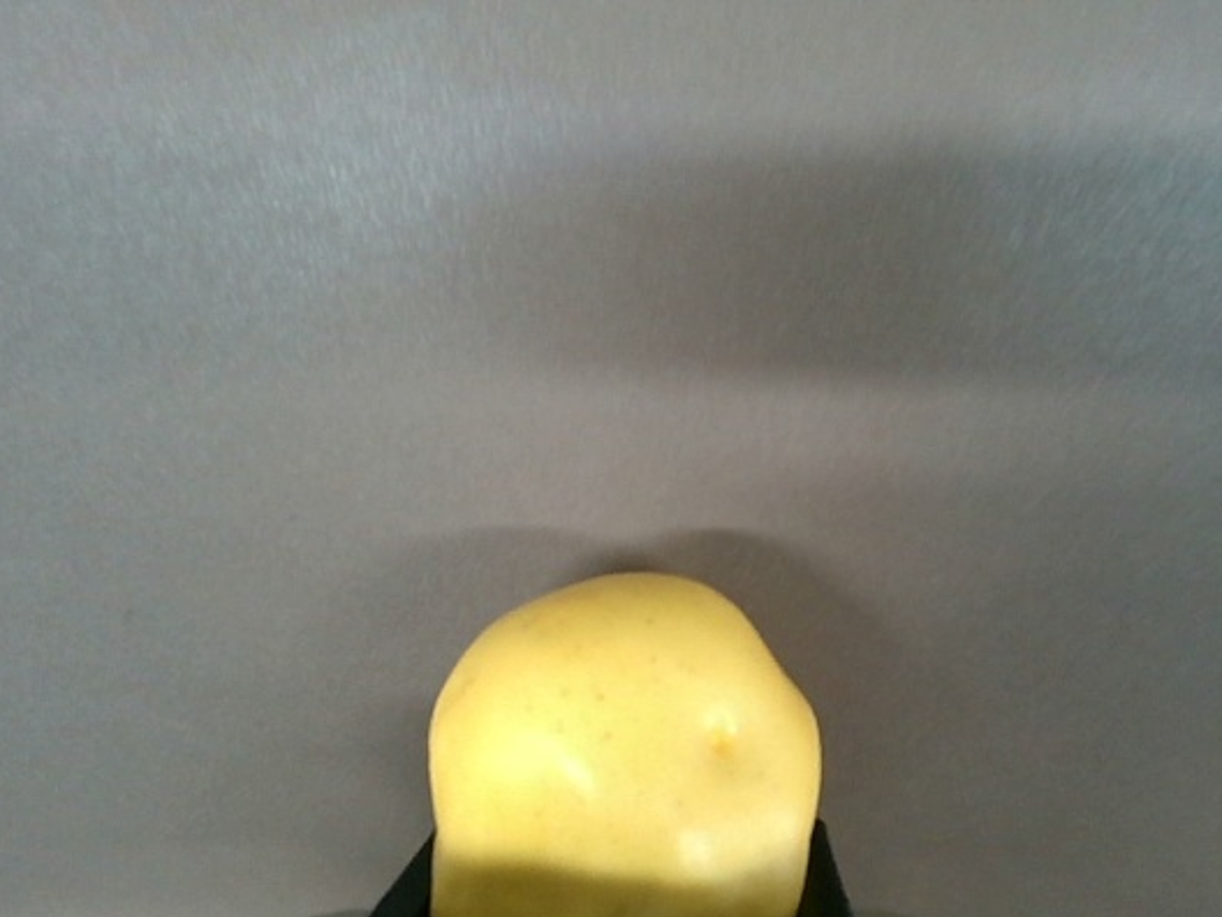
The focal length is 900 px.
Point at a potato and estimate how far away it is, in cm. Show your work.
Location: (628, 758)
Endpoints: (436, 841), (806, 841)
Size in the image = 806 − 436 = 370 px
Actual size ≈ 5.2 cm
Distance from the camera = focal length × actual size / size in the image = 900 × 5.2 / 370 = 12.6 cm
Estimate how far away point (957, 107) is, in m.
0.128
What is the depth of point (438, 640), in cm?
16.1
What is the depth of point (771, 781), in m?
0.124
